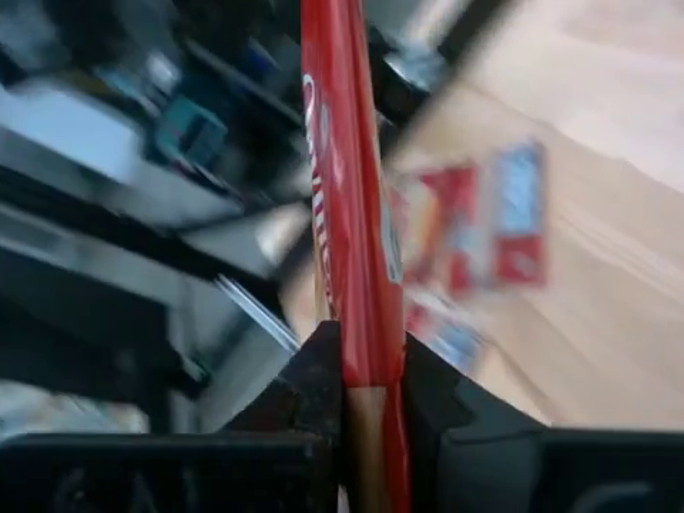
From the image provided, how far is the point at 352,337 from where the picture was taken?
0.080 m

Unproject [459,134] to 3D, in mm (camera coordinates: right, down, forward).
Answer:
(145, -152, 593)

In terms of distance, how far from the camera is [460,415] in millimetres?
64

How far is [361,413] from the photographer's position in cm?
7.6

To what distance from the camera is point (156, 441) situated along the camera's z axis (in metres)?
0.034

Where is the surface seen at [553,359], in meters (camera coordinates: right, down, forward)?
(0.176, 0.087, 0.402)

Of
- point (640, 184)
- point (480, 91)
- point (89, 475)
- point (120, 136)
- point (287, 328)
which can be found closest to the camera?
point (89, 475)

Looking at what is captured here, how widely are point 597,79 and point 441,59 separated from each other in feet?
0.773

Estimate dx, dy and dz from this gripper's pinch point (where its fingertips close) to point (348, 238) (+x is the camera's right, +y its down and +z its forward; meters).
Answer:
(0.000, -0.023, -0.025)

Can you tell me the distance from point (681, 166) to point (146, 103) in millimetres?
2648

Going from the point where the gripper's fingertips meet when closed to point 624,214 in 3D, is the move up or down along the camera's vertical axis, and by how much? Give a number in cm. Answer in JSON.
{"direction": "up", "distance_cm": 5.4}

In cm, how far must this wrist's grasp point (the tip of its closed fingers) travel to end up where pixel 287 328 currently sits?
60.9

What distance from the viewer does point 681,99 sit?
0.405m

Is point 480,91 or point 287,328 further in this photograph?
point 287,328

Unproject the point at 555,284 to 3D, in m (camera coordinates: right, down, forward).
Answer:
(0.187, 0.025, 0.426)

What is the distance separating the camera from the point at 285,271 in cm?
76.8

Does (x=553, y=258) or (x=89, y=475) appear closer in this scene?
(x=89, y=475)

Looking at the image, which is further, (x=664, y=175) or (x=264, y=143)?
(x=264, y=143)

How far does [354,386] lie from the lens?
78 millimetres

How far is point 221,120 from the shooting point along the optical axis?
2609 millimetres

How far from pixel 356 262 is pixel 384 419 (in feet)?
0.088

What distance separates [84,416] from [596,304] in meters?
2.662

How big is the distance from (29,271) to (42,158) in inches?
72.78

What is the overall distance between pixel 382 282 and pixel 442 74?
24.94 inches

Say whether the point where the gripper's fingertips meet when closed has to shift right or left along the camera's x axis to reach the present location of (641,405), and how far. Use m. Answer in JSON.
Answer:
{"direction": "right", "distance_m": 0.211}

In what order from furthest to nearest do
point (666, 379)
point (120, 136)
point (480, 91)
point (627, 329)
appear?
point (120, 136) > point (480, 91) > point (627, 329) > point (666, 379)

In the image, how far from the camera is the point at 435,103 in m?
0.654
